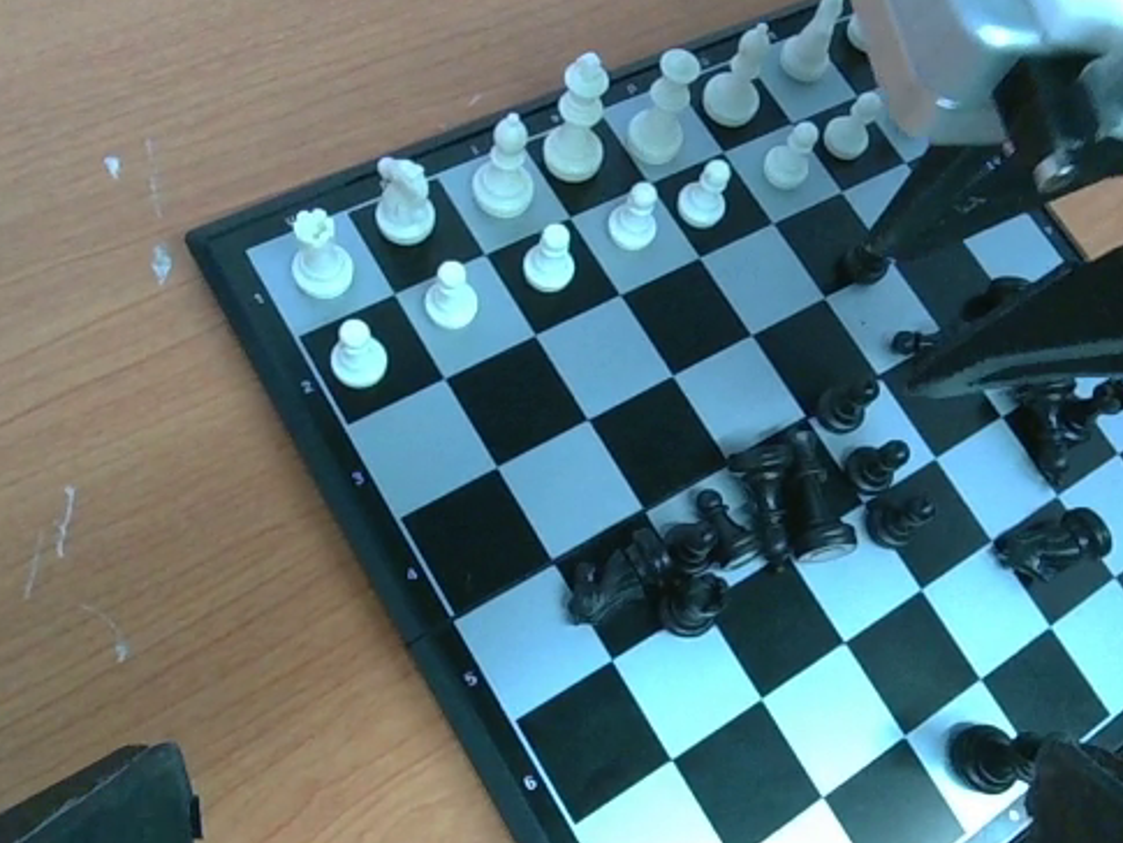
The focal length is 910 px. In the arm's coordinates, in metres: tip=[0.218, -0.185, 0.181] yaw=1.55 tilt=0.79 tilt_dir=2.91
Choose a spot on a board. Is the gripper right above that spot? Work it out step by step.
Board: pixel (732, 804)
Going straight down, the gripper lands at: (490, 794)
Gap right in the picture ≈ 0.066 m
Gap up in the picture ≈ -0.003 m
Picture right, in the arm's axes = (cos(yaw), sin(yaw)) = (cos(1.55), sin(1.55)) = (0.021, 1.000)
Picture up, in the arm's axes = (-sin(yaw), cos(yaw)) = (-1.000, 0.021)
Move = gap right * picture right + gap up * picture up = 0.066 * (0.021, 1.000) + (-0.003) * (-1.000, 0.021) = (0.004, 0.066) m
Target = tip + move = (0.218, -0.185) + (0.004, 0.066) = (0.222, -0.119) m
Distance to move = sqrt(0.004^2 + 0.066^2) = 0.066 m
Lined up (within 0.02 m)? 0.066 >= 0.02, so no
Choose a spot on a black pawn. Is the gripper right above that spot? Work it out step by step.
Black pawn: pixel (871, 468)
Going straight down, the gripper lands at: (490, 794)
Gap right in the picture ≈ 0.112 m
Gap up in the picture ≈ 0.094 m
Picture right, in the arm's axes = (cos(yaw), sin(yaw)) = (cos(1.55), sin(1.55)) = (0.021, 1.000)
Picture up, in the arm's axes = (-sin(yaw), cos(yaw)) = (-1.000, 0.021)
Move = gap right * picture right + gap up * picture up = 0.112 * (0.021, 1.000) + 0.094 * (-1.000, 0.021) = (-0.092, 0.114) m
Target = tip + move = (0.218, -0.185) + (-0.092, 0.114) = (0.126, -0.071) m
Distance to move = sqrt((-0.092)^2 + 0.114^2) = 0.146 m
Lined up (within 0.02 m)? 0.146 >= 0.02, so no
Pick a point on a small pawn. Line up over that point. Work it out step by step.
Small pawn: pixel (788, 163)
Going straight down, the gripper lands at: (490, 794)
Gap right in the picture ≈ 0.092 m
Gap up in the picture ≈ 0.203 m
Picture right, in the arm's axes = (cos(yaw), sin(yaw)) = (cos(1.55), sin(1.55)) = (0.021, 1.000)
Picture up, in the arm's axes = (-sin(yaw), cos(yaw)) = (-1.000, 0.021)
Move = gap right * picture right + gap up * picture up = 0.092 * (0.021, 1.000) + 0.203 * (-1.000, 0.021) = (-0.201, 0.096) m
Target = tip + move = (0.218, -0.185) + (-0.201, 0.096) = (0.017, -0.089) m
Distance to move = sqrt((-0.201)^2 + 0.096^2) = 0.223 m
Already lined up (within 0.02 m)? 0.223 >= 0.02, so no
